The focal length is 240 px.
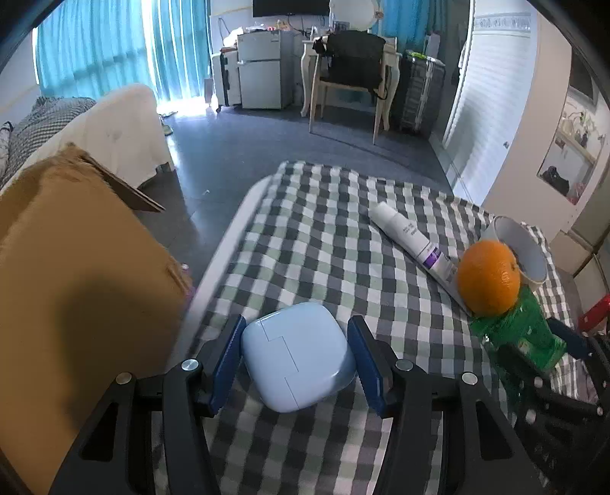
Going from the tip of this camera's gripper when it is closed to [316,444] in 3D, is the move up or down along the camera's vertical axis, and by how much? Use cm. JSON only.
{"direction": "down", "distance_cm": 5.9}

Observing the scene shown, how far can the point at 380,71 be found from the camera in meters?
0.973

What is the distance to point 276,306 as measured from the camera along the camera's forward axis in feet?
0.465

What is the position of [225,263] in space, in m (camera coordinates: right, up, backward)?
(-0.052, -0.002, -0.169)

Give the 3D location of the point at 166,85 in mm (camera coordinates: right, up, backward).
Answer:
(-1683, 2291, -2065)

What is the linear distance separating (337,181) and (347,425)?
0.653ft

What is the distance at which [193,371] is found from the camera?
0.067m

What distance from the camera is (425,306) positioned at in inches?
5.59

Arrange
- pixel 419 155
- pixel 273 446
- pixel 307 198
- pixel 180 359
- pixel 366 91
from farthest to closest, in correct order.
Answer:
pixel 419 155 > pixel 366 91 > pixel 307 198 > pixel 180 359 > pixel 273 446

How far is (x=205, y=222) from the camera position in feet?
3.119

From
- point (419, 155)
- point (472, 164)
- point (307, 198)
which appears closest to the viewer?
point (307, 198)

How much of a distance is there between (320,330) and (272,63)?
7.178ft

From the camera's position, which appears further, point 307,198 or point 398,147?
point 398,147

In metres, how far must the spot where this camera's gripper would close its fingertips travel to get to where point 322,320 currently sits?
0.031

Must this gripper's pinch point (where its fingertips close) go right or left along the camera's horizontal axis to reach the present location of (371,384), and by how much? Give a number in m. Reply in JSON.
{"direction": "right", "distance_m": 0.027}

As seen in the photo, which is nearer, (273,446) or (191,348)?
(273,446)

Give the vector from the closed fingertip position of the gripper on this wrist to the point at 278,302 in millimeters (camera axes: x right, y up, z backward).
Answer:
(-11, 9, -13)

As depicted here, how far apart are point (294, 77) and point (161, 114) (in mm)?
1693

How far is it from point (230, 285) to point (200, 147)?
163.5 cm

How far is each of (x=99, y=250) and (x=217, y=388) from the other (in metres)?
0.082

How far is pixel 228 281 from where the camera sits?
0.153m

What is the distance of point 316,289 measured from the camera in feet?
0.492

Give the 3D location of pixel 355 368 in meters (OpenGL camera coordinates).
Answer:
(0.026, -0.046, -0.091)

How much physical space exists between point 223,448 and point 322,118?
6.775 ft

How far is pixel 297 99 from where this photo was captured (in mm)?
1933

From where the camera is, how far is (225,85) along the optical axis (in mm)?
1681

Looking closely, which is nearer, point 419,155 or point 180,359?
point 180,359
